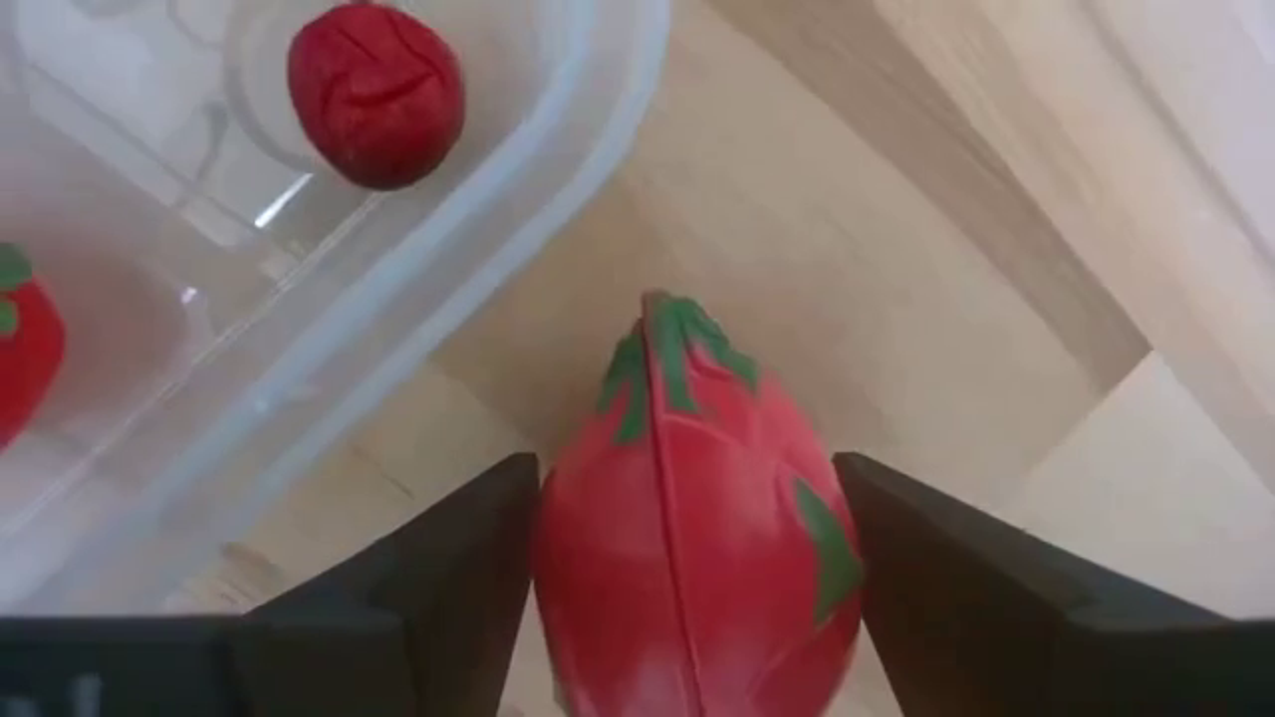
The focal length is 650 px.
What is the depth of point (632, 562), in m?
0.076
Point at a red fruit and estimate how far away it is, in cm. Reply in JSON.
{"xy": [698, 566], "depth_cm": 7.4}
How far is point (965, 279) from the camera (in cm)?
11.9
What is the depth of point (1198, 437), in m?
0.134
